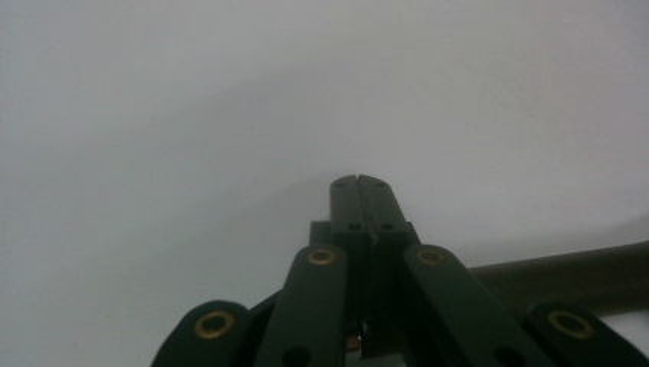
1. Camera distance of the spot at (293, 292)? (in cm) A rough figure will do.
Roughly 6 cm.
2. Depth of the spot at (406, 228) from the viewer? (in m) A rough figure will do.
Close to 0.08 m.
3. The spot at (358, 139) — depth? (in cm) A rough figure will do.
It's 13 cm away.
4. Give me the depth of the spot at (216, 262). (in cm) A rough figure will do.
11 cm from the camera.
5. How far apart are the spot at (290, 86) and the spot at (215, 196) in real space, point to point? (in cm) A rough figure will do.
6 cm or so.
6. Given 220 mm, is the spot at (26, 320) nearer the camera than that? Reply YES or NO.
YES
